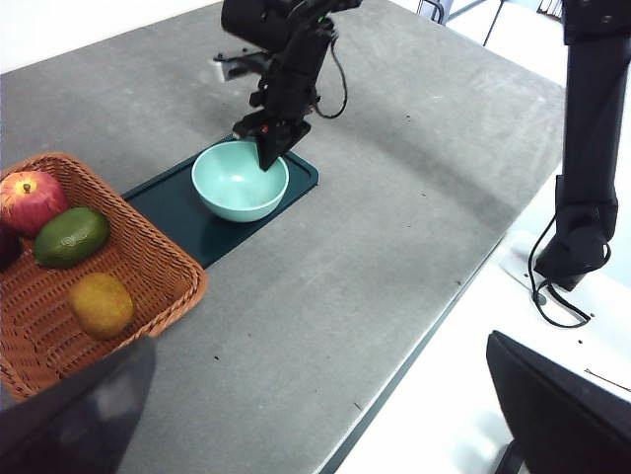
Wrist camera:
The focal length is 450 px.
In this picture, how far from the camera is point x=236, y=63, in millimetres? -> 546 millimetres.
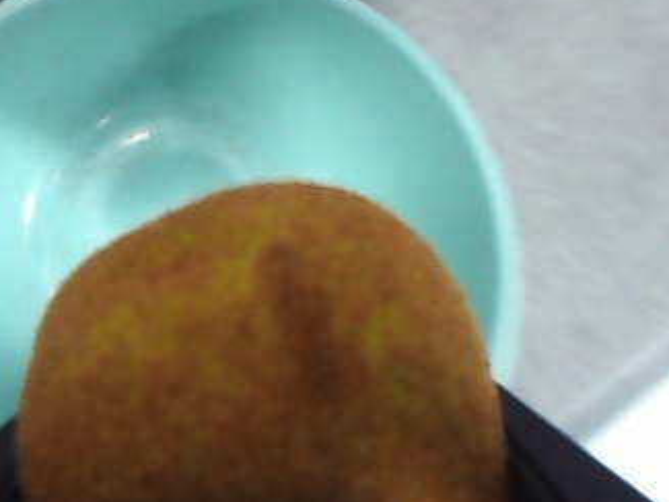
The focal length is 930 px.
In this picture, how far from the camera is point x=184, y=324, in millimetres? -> 90 millimetres.
